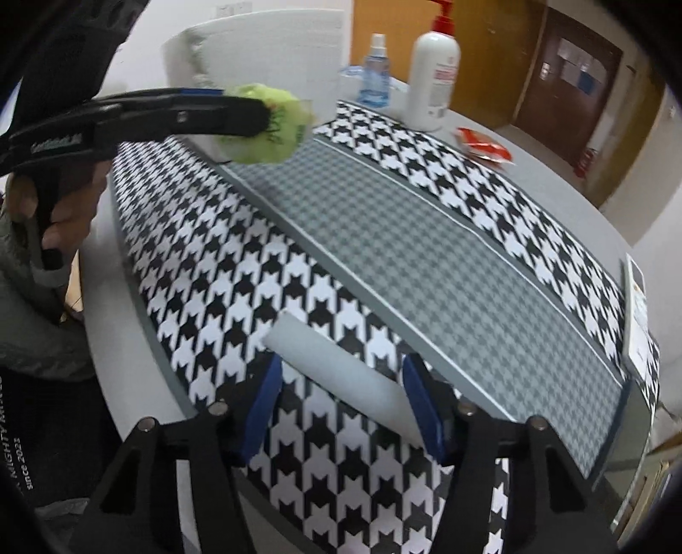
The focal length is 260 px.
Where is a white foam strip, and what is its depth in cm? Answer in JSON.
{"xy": [337, 367], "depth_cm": 13.2}
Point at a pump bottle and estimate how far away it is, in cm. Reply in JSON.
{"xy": [435, 77], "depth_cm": 21.7}
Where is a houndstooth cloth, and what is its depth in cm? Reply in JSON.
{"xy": [239, 256], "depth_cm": 17.4}
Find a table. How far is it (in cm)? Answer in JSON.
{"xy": [550, 179], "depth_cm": 27.0}
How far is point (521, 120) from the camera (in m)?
2.266
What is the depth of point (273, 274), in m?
0.167
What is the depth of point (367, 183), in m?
0.220
